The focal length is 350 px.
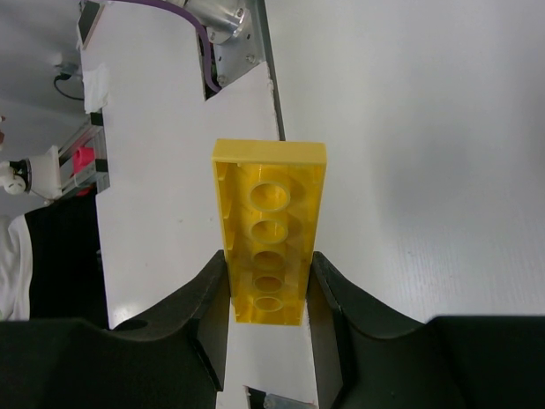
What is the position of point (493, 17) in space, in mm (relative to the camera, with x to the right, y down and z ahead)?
(168, -142, 260)

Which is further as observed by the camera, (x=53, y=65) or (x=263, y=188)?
(x=53, y=65)

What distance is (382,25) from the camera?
0.322m

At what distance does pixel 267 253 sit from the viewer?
12.7 cm

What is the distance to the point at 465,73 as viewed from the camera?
0.899ft

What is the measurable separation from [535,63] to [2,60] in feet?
4.323

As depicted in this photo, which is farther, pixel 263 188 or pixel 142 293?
pixel 142 293

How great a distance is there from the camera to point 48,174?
939 mm

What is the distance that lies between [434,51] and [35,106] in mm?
1419

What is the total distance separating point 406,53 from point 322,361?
0.292 m

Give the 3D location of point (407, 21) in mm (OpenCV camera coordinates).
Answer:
(120, -162, 305)

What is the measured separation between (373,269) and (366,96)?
0.551ft

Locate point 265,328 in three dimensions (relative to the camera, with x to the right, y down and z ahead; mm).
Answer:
(-8, 156, 436)

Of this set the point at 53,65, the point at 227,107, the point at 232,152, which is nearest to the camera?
the point at 232,152

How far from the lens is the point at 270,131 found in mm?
420

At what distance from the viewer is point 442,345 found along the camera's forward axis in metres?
0.038

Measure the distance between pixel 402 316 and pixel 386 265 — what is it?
0.261 metres

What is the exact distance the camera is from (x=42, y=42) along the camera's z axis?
1.030 metres

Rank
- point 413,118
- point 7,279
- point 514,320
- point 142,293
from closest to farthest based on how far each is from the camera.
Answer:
point 514,320
point 413,118
point 142,293
point 7,279

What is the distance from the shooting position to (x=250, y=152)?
0.097m

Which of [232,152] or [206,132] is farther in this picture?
[206,132]

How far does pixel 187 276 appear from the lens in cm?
55.6

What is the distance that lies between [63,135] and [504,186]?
5.410 ft
